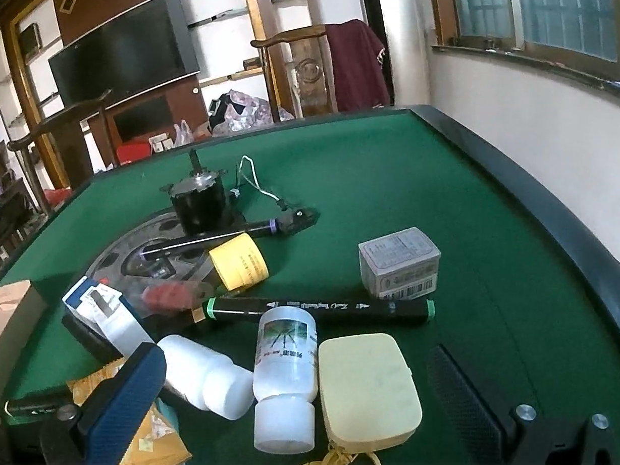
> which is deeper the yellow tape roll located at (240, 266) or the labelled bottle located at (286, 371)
The yellow tape roll.
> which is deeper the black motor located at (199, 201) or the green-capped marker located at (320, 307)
The black motor.
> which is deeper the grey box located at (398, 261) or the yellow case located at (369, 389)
The grey box.
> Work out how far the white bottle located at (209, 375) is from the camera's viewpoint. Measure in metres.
Approx. 0.149 metres.
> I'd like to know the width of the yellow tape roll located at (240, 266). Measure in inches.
Approx. 1.4 inches.
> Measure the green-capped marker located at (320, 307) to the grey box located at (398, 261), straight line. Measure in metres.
Approx. 0.057 metres.
